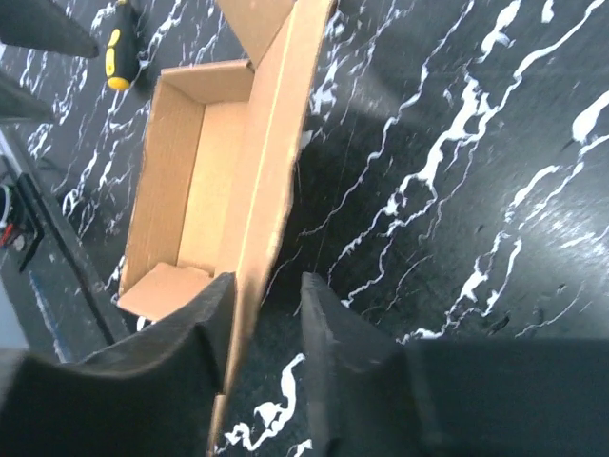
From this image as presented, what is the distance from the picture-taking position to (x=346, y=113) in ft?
0.932

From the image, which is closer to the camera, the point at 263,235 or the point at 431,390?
the point at 431,390

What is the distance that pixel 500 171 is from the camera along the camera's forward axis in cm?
22.7

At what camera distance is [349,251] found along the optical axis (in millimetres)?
270

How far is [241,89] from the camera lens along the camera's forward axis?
309 mm

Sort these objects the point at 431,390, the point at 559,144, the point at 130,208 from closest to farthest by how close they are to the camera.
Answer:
the point at 431,390 → the point at 559,144 → the point at 130,208

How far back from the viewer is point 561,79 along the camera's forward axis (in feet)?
0.713

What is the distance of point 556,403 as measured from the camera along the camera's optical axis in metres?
0.031

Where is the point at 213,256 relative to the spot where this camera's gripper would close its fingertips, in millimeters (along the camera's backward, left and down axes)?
(-185, 60, 4)

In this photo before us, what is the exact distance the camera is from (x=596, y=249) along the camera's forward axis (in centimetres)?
20.0

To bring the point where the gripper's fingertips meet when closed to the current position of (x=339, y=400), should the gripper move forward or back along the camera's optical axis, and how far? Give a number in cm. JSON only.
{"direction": "back", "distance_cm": 10.1}

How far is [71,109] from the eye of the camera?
1.637 feet

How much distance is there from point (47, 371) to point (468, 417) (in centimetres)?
3.5

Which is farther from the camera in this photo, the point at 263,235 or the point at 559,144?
the point at 559,144

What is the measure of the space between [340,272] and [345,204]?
45 millimetres

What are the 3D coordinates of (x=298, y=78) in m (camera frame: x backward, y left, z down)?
(-0.132, 0.002, -0.048)

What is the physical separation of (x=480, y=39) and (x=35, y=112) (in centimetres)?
27.4

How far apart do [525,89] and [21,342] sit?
0.585 meters

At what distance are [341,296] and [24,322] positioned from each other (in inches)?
17.50

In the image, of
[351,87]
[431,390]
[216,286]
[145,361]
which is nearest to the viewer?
[431,390]

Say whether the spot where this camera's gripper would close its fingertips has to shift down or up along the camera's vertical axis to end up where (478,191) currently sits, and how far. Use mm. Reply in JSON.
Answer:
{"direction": "up", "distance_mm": 39}

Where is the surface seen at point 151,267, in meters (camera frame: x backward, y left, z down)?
(-0.337, 0.127, 0.032)

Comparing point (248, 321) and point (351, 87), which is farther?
point (351, 87)

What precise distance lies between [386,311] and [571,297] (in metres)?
0.095

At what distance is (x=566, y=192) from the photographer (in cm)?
21.0

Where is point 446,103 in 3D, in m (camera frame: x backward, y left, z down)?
(-0.248, -0.084, -0.074)

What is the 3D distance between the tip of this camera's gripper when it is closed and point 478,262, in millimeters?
134
